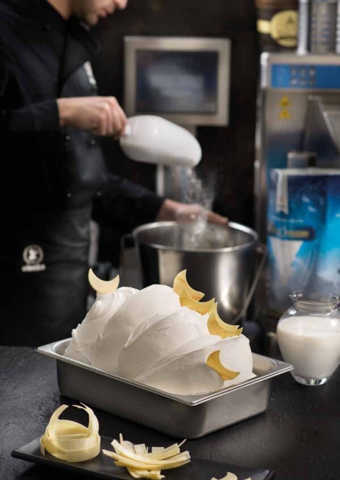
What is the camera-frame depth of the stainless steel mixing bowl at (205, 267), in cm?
278.5
